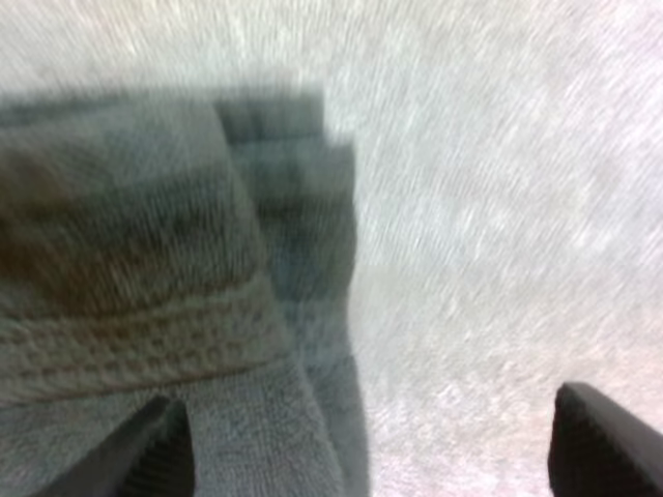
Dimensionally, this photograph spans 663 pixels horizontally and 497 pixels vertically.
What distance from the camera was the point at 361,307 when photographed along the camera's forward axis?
0.233 metres

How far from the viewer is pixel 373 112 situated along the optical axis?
22.0 cm

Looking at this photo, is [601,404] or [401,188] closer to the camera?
[601,404]

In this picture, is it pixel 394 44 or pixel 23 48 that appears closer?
pixel 23 48

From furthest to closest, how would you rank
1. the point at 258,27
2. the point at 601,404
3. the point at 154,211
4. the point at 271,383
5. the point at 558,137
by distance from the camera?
the point at 558,137 → the point at 258,27 → the point at 271,383 → the point at 154,211 → the point at 601,404

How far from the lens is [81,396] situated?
0.167 metres

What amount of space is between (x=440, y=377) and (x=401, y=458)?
35mm

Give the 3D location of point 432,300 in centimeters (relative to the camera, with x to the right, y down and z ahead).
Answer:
(3.3, 1.6, 23.9)

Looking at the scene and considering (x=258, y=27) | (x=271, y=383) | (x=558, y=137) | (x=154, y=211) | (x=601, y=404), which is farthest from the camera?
(x=558, y=137)

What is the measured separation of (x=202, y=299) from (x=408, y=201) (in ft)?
0.303

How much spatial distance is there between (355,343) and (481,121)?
0.306ft

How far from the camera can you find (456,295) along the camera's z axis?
241mm

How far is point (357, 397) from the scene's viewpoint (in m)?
0.229

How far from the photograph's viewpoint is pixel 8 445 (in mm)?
166

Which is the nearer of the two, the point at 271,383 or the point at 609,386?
the point at 271,383

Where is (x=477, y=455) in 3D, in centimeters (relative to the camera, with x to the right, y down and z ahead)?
(5.3, 7.9, 25.5)

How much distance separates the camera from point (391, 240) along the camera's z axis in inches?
9.09

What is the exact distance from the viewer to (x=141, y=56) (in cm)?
19.9

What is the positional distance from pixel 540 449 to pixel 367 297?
0.101 meters

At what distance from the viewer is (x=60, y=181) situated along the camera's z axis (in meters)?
0.151

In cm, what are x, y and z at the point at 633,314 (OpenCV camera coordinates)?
(11.9, 2.2, 26.2)

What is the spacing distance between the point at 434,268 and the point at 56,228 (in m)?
0.134

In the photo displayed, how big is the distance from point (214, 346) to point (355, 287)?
7.2cm
